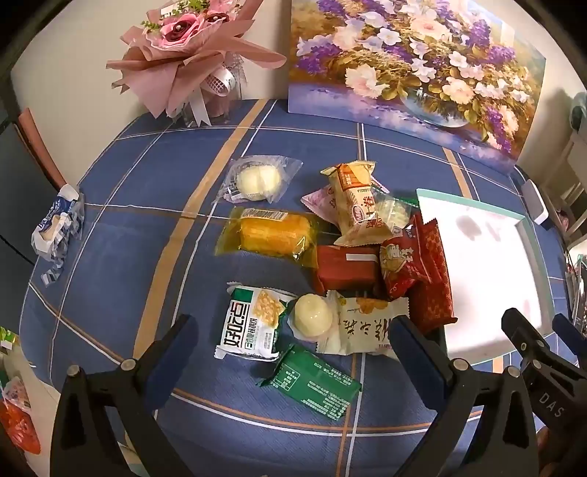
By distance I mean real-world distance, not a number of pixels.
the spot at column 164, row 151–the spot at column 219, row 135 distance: 118 millimeters
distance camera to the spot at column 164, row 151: 367 millimeters
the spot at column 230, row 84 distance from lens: 287 millimeters
